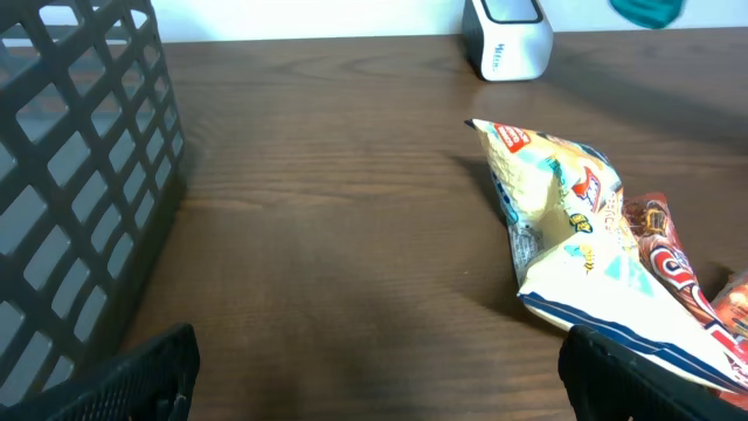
The side-to-side move that centers the gripper on the grey basket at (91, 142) is 134 mm to the left.
I need to move sideways to line up with the snack bag at (588, 285), and the move is 103 mm to the right.
Ignoring sideways offset, the grey basket is ahead of the fingertips along the tool axis by 102 mm.
The forward distance from the fingertips along the approach axis to the snack bag at (588, 285) is 77 mm.
